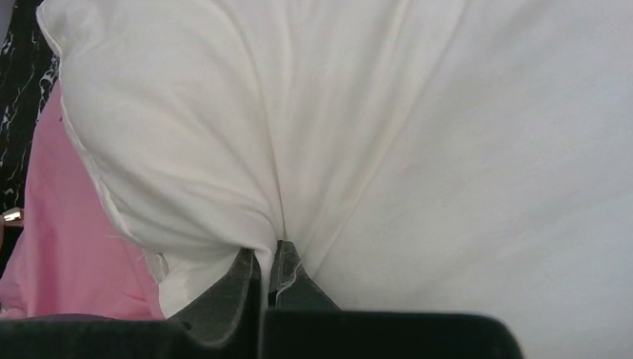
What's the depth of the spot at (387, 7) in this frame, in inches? It's about 8.1 inches away.
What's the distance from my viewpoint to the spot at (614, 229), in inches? Maybe 7.3 inches.
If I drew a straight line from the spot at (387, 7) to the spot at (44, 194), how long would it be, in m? Looks like 0.465 meters.
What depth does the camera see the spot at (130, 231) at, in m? 0.166 meters or so.
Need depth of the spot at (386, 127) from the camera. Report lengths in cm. It's roughly 20.0 centimeters from the lens.
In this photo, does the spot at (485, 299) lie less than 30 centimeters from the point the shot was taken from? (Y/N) Y
